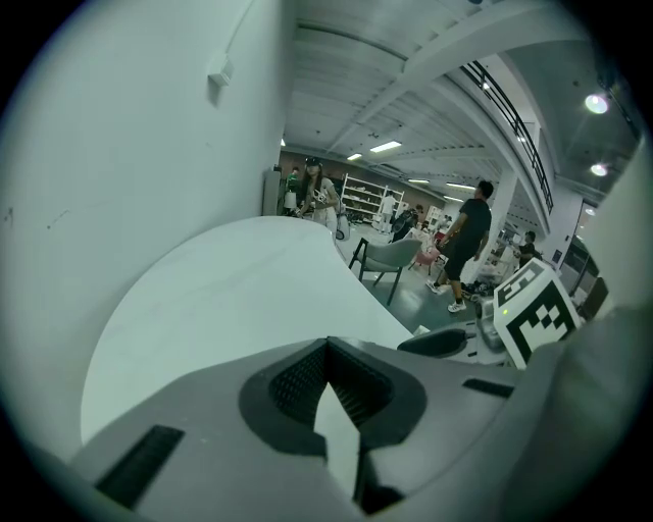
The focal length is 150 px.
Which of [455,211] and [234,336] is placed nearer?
[234,336]

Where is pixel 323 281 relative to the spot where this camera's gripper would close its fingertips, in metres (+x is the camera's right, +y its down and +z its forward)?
(-0.010, -0.007, 0.278)

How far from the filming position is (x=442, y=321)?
147.9 centimetres

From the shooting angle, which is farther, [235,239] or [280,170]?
[280,170]

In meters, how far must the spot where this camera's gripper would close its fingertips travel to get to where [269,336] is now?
0.158

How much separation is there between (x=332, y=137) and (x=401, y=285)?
4.477 m

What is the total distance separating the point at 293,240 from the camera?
59.1 centimetres

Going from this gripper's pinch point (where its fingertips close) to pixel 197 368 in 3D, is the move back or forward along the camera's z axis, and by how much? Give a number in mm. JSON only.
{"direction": "forward", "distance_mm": 33}

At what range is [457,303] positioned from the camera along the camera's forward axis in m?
1.841

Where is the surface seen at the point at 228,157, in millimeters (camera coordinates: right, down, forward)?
(-444, -491, 559)

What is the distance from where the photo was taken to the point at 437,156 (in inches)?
109.59

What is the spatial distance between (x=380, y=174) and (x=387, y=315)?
5.403m

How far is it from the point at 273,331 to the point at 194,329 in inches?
5.06

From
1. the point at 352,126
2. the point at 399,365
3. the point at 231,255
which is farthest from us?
the point at 352,126

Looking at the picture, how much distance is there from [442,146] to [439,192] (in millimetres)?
2325

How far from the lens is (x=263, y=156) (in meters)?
1.140

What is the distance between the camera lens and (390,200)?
4.439 meters

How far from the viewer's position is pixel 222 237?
48.7 centimetres

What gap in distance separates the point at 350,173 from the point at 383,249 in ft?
14.606

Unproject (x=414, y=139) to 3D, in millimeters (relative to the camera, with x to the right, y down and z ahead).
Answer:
(2040, -2835, 2636)

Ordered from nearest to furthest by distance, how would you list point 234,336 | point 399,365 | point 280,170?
1. point 399,365
2. point 234,336
3. point 280,170

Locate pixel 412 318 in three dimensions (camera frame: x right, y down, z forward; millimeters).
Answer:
(933, 582, 1458)

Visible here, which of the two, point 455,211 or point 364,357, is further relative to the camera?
point 455,211

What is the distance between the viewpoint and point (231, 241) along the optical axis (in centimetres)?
47.3

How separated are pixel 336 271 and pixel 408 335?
0.825 feet

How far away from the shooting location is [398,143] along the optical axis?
2460mm

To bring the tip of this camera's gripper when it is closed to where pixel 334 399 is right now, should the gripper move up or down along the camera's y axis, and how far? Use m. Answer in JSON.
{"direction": "down", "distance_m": 0.118}
